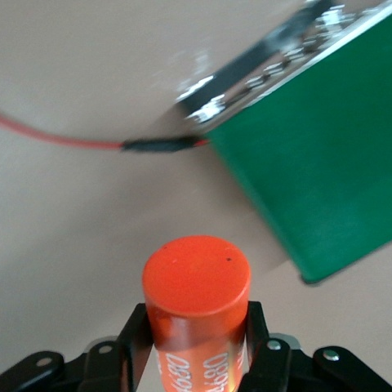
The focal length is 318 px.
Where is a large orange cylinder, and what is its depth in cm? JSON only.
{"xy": [197, 302], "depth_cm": 12.1}
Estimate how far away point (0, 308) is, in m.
0.313
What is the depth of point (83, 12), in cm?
22.1
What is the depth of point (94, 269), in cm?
30.7
